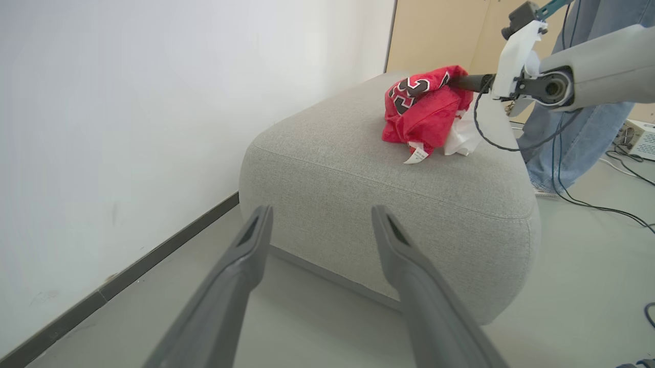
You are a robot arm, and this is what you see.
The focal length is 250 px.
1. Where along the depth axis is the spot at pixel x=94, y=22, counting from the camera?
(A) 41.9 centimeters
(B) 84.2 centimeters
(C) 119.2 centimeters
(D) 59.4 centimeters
A
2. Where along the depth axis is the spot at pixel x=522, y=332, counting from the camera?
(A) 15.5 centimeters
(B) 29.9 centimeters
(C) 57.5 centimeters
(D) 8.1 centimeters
C
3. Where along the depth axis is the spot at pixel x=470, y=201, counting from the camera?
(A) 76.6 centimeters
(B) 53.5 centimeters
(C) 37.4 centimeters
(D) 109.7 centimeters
C
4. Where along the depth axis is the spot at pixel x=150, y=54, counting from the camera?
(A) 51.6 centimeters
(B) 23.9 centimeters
A
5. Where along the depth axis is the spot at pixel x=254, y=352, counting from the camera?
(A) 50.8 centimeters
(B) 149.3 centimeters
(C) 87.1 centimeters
A
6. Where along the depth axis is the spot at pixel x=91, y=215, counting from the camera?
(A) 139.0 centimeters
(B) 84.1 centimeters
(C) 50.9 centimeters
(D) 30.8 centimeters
C
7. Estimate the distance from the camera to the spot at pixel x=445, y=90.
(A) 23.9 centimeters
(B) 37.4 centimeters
B
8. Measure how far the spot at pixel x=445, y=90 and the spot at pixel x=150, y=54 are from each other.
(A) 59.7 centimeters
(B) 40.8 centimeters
A
